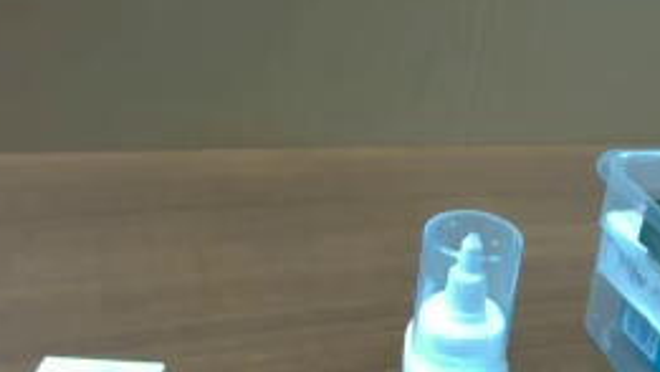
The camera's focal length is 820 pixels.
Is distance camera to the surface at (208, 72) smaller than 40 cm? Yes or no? no
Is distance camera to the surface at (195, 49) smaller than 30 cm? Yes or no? no
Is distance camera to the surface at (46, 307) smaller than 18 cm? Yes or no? no
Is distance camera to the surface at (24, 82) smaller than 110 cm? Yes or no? yes
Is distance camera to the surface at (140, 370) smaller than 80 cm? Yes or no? yes
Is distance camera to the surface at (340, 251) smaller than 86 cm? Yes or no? yes
